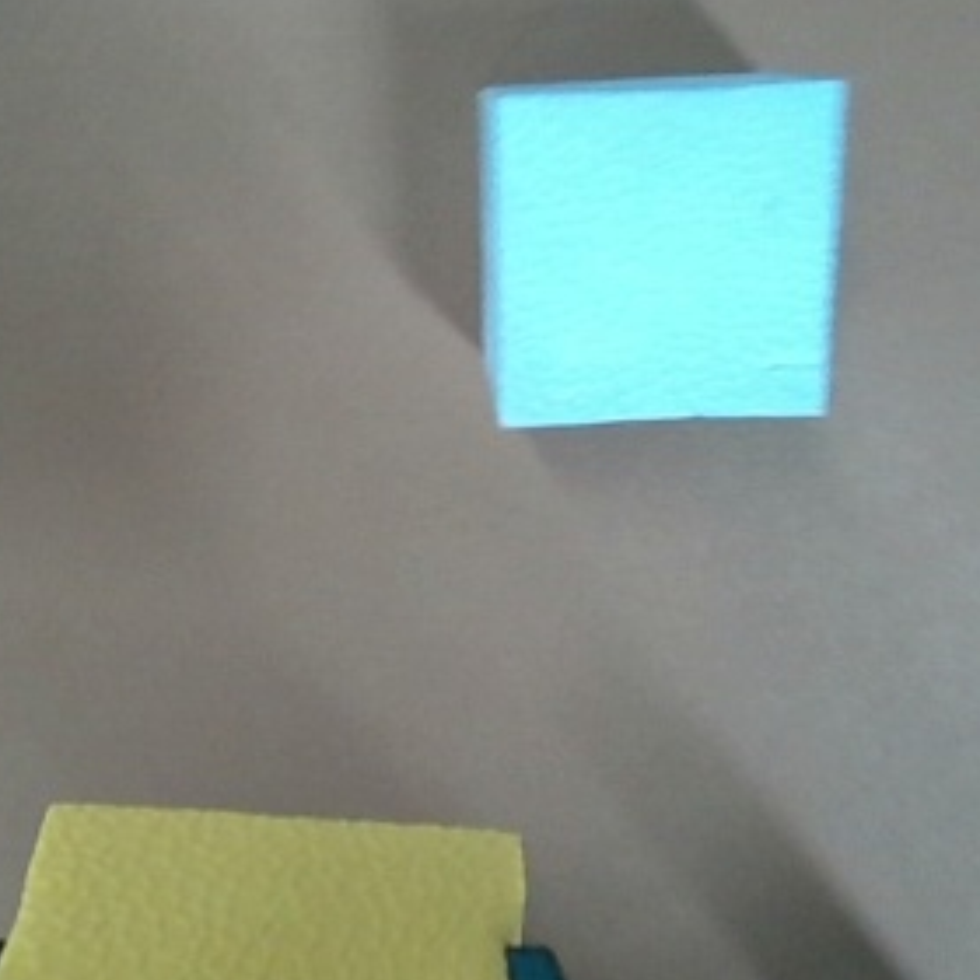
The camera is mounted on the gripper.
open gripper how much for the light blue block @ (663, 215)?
It's about 62 mm across.

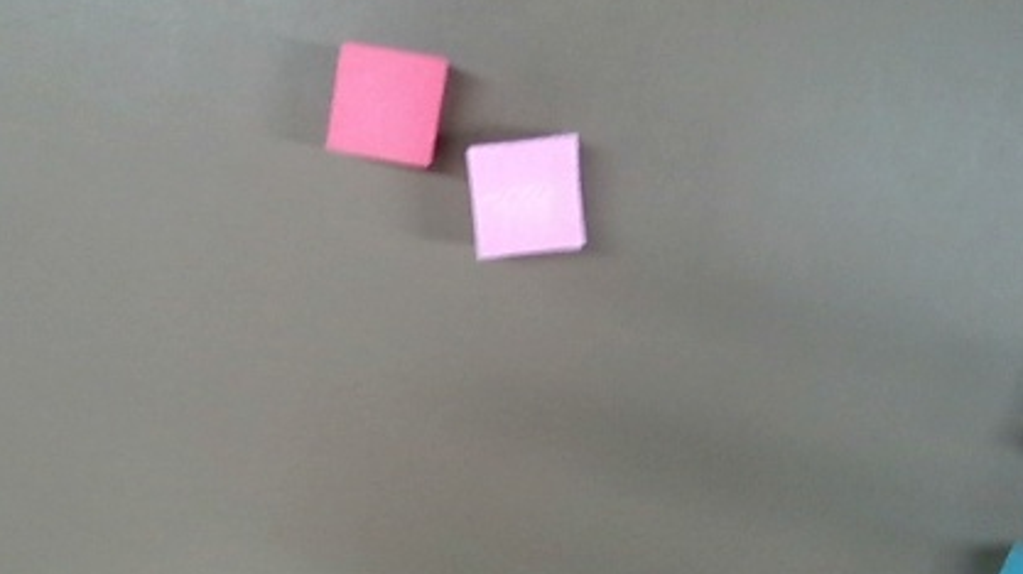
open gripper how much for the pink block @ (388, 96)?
It's about 60 mm across.

